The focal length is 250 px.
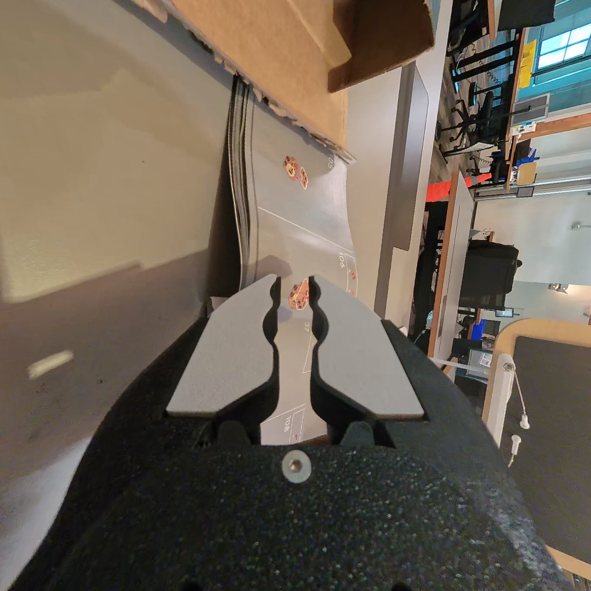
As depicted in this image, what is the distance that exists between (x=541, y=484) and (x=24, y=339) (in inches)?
22.93

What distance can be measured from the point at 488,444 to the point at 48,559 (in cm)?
8.8

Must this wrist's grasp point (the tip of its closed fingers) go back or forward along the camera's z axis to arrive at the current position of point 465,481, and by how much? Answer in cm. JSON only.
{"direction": "back", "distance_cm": 9.3}

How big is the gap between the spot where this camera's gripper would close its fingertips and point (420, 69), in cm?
43.7

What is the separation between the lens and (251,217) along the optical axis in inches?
5.40

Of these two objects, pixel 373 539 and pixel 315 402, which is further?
pixel 315 402

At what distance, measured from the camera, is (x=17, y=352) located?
0.10 m

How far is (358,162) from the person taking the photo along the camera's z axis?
0.27m

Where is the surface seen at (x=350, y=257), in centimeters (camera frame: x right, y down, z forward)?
(5.0, -3.4, 22.2)

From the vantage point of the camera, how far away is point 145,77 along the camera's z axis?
0.12 meters

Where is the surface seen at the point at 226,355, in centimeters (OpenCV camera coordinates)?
(-2.2, 1.9, 7.9)

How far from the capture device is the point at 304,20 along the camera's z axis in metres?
0.18

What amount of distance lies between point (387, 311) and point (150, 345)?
354mm

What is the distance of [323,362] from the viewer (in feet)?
0.25

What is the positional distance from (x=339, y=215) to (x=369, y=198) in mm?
98

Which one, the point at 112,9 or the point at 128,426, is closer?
the point at 128,426

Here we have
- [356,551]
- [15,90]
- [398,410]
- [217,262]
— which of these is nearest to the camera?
[356,551]

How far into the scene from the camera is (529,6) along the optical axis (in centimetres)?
178.6

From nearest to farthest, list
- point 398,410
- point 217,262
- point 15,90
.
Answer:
point 398,410 < point 15,90 < point 217,262

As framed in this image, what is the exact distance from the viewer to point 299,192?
0.608 feet

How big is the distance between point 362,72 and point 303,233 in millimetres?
170

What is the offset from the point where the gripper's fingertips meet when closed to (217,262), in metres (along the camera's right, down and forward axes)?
(-0.049, -0.011, 0.013)

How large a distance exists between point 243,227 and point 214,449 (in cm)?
10.9

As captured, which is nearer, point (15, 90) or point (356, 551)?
point (356, 551)

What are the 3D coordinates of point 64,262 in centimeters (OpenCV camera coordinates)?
(-9.6, -1.4, 10.3)

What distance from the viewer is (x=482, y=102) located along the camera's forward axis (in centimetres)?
454.1

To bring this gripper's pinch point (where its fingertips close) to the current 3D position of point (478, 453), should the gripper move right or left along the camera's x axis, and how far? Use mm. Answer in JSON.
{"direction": "right", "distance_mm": 42}
